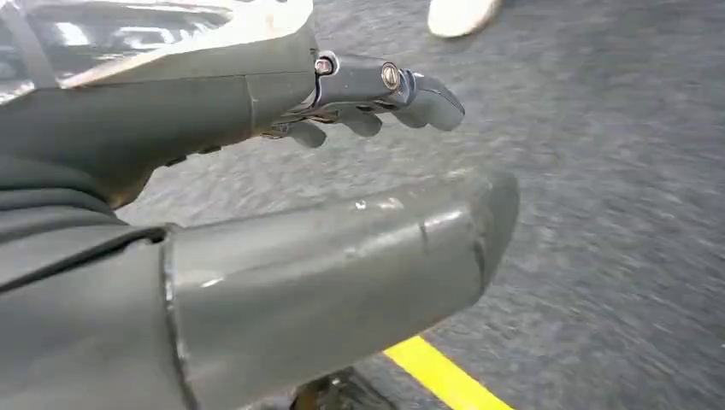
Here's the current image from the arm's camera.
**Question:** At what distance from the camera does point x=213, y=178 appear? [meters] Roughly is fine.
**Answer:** 0.93 m

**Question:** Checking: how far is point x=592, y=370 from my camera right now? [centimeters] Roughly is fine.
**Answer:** 57 cm

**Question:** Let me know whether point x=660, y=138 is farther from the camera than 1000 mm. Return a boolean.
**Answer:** false

